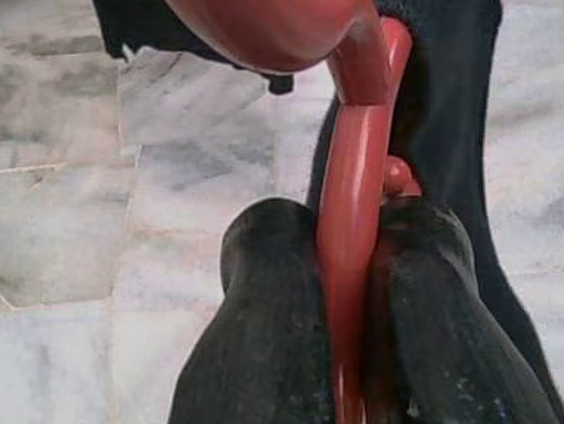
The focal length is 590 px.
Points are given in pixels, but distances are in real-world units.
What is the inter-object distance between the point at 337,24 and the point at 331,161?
0.024m

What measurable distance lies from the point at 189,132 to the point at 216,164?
10.4cm

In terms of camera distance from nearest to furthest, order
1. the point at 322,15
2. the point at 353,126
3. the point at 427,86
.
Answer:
1. the point at 322,15
2. the point at 353,126
3. the point at 427,86

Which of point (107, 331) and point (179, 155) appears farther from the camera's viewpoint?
point (179, 155)

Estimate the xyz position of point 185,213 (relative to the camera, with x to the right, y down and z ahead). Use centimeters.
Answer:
(-16.7, 0.4, 102.0)

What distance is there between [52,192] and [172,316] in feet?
1.190

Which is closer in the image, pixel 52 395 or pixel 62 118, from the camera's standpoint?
pixel 52 395

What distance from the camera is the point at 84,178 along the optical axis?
3.589ft

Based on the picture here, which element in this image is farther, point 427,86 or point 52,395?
point 52,395

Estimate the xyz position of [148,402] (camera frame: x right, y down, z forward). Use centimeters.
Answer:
(-19.0, 27.1, 84.2)

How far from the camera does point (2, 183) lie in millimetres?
1112

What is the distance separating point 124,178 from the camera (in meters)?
1.082

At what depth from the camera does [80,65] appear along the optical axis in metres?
1.289

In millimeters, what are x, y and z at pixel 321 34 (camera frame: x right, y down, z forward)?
(4, -19, 65)

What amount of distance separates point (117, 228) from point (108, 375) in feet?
0.853

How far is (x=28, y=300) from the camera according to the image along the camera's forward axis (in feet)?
3.140

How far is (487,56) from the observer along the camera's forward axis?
0.483 ft

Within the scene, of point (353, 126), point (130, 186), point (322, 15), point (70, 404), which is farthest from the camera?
point (130, 186)

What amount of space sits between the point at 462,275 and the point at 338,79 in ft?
0.107

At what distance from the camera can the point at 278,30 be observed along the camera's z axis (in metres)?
0.060

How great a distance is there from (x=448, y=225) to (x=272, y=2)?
1.67 inches

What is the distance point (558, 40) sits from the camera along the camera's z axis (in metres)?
1.147

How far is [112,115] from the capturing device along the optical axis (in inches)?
46.63
